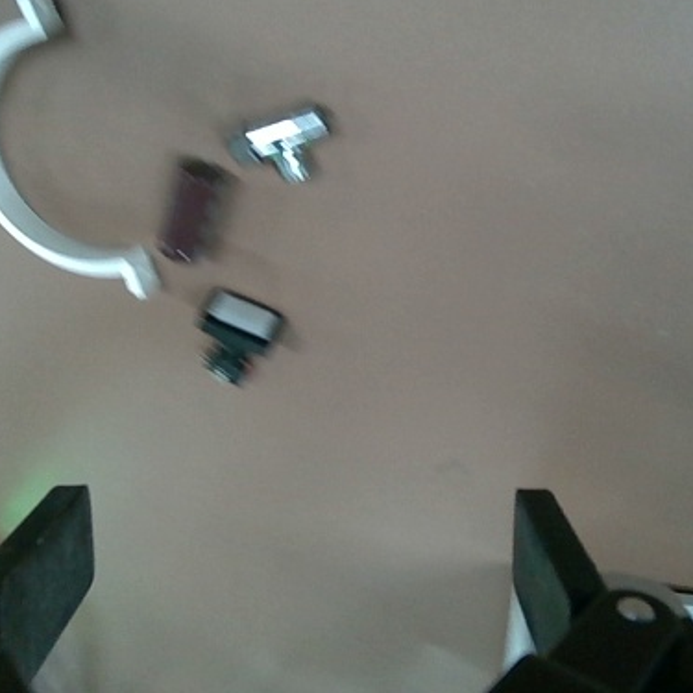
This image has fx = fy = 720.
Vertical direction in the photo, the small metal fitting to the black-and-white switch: down.
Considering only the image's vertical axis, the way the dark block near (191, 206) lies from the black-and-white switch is up.
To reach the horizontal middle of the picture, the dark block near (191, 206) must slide right.
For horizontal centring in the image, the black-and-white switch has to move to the right.
